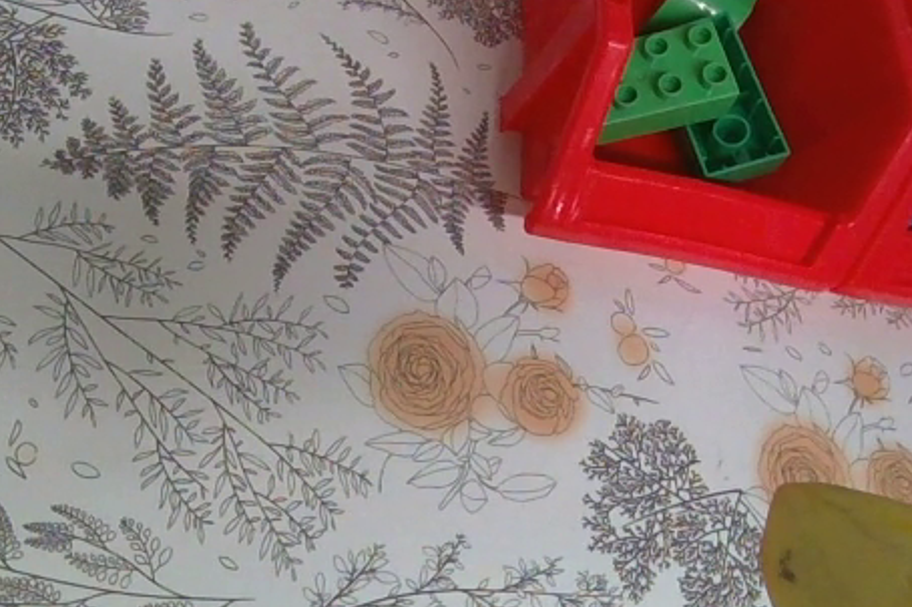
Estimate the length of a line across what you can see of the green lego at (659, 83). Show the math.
Actual size ~ 3.5 cm
Edges: (645, 35), (672, 127)
Size in pixels = sqrt((672 - 645)**2 + (127 - 35)**2) = 96 px
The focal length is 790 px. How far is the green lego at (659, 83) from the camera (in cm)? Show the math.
Depth = focal length * actual size / size in pixels = 790 * 3.5 / 96 = 28.8 cm
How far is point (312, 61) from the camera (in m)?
0.290
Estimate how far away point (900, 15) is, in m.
0.266
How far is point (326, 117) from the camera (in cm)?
28.2
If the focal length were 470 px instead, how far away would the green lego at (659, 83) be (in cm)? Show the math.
Depth = focal length * actual size / size in pixels = 470 * 3.5 / 96 = 17.1 cm
